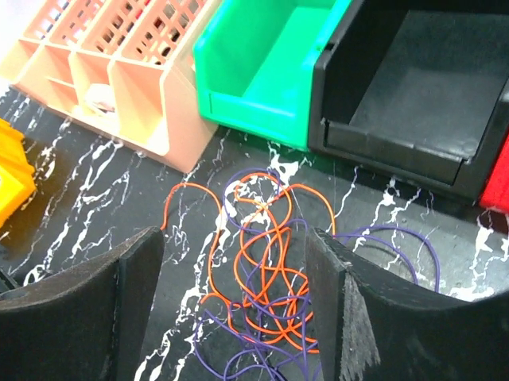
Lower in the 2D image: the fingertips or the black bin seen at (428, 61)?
The fingertips

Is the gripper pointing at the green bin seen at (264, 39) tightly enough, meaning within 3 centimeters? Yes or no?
No

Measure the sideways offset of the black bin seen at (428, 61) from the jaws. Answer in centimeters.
15.9 centimeters right

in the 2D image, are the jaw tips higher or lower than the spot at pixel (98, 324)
Higher

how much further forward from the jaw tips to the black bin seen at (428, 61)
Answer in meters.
0.183 meters

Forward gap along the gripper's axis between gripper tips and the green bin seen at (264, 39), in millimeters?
268 millimeters

